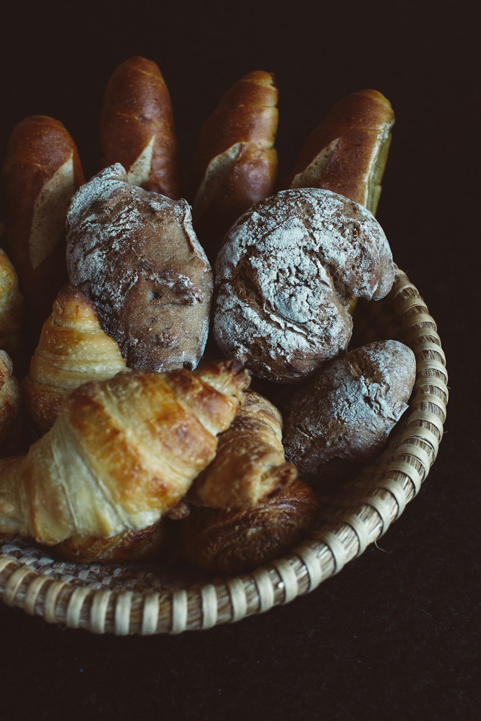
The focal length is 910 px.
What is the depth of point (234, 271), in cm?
44.3
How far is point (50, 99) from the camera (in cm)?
61.5
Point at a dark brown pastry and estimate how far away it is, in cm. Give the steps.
Position in the image: (141, 270)
Edges: (97, 175), (185, 367)
Size in the image = √((185 − 97)² + (367 − 175)²) = 211 px
Real size ≈ 10.1 cm
Distance = focal length × real size ÷ size in the image = 910 × 10.1 ÷ 211 = 43.6 cm
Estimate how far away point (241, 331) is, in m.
0.440
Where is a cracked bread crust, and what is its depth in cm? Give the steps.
Position in the image: (297, 280)
Edges: (242, 361), (350, 201)
Size in the image = √((350 − 242)² + (361 − 201)²) = 193 px
Real size ≈ 9.3 cm
Distance = focal length × real size ÷ size in the image = 910 × 9.3 ÷ 193 = 43.8 cm
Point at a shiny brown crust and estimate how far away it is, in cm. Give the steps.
Position in the image: (235, 158)
Edges: (210, 261), (262, 70)
Size in the image = √((262 − 210)² + (261 − 70)²) = 198 px
Real size ≈ 10.7 cm
Distance = focal length × real size ÷ size in the image = 910 × 10.7 ÷ 198 = 49.2 cm
